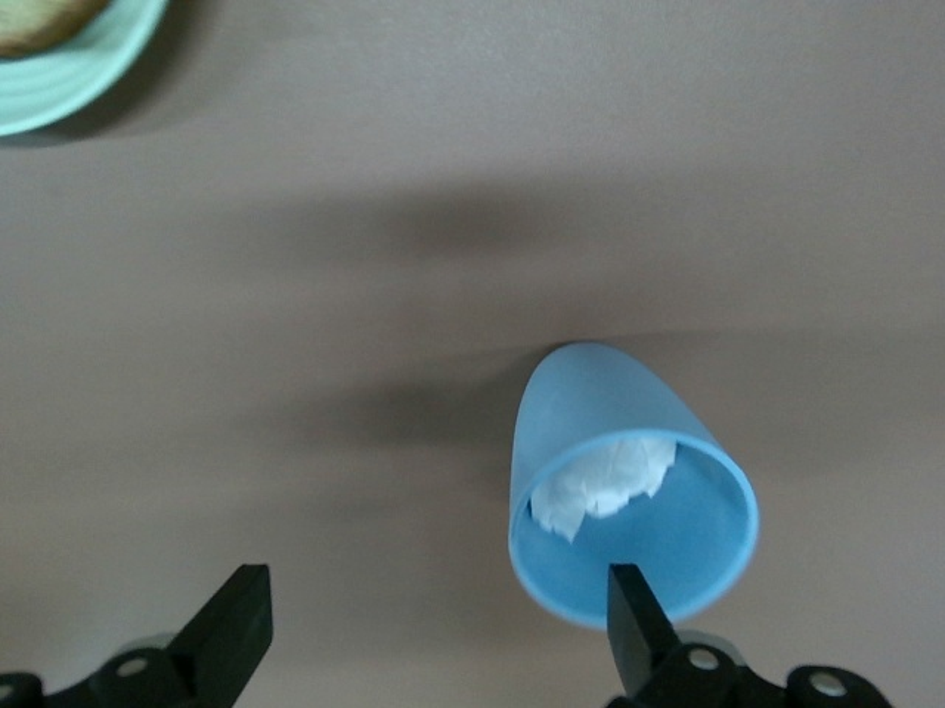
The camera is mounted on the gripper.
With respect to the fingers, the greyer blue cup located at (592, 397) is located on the right.
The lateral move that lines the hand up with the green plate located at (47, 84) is 15 cm to the left.
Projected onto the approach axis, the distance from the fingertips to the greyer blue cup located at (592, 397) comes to 4 cm.
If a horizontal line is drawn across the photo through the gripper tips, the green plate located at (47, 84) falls above it.
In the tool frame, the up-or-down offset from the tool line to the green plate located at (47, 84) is 16 cm up.
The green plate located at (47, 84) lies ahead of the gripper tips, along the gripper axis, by 6 cm.
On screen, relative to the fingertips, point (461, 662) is lower.
